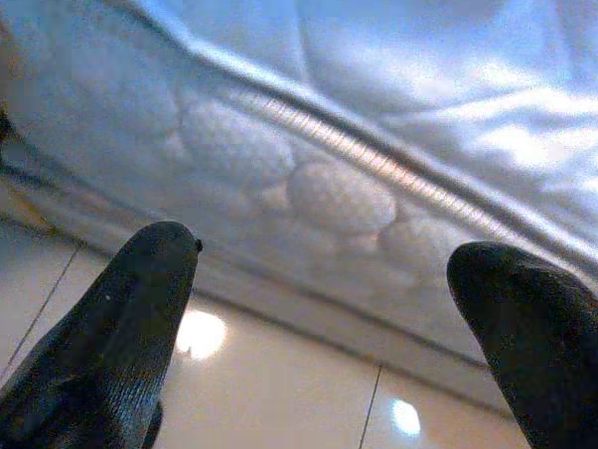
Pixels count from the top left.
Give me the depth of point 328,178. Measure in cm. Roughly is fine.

Maybe 25 centimeters.

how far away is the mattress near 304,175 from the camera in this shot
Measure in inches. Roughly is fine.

Estimated at 10 inches.

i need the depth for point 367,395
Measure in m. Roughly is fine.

0.75 meters from the camera.

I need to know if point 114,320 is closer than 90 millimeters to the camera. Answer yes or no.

yes

